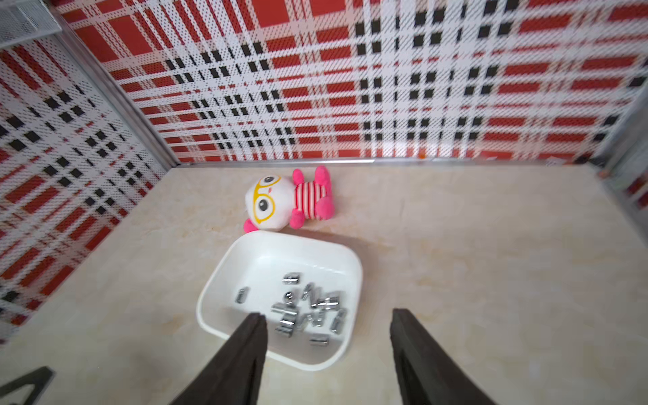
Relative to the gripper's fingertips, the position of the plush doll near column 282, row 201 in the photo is higher.
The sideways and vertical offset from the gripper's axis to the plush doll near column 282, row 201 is 9.1 cm left and 12.2 cm down.
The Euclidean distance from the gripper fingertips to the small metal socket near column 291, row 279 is 33.3 cm.
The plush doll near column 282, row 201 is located 38.1 cm from the end effector's fingertips.
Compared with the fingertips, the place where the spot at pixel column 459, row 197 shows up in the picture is higher.
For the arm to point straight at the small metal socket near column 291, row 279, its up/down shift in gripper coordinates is 21.6 cm down.
